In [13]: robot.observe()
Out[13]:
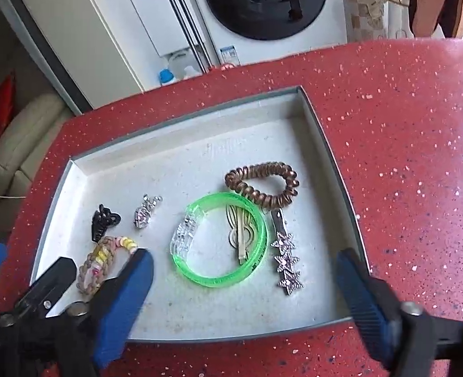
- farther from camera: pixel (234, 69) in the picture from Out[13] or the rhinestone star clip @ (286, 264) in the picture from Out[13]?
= pixel (234, 69) in the picture from Out[13]
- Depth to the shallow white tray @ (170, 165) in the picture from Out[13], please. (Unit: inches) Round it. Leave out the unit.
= 11
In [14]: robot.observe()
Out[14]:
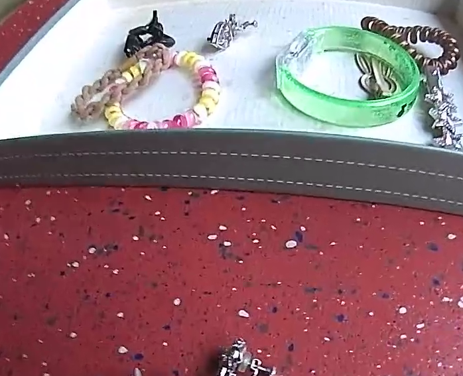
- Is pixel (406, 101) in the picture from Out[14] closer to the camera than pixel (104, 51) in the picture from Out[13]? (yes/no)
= yes
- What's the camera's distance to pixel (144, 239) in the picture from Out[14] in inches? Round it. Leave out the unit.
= 7
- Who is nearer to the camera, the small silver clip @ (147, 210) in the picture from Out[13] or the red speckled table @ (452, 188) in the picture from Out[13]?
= red speckled table
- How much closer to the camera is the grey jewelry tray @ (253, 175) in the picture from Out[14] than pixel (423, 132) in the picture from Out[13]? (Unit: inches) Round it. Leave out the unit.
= 2
